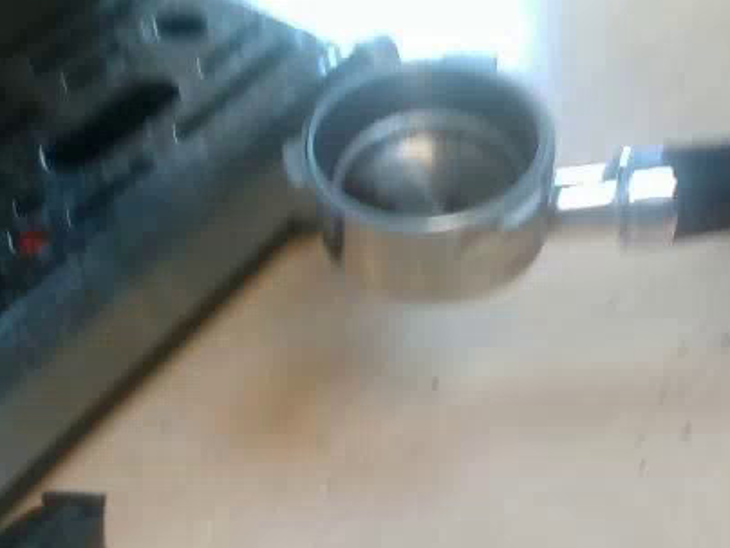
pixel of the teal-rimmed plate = no teal-rimmed plate visible
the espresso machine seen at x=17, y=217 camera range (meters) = 0.34
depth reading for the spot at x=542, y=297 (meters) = 0.40
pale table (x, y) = x=486, y=453
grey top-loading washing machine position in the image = grey top-loading washing machine not visible
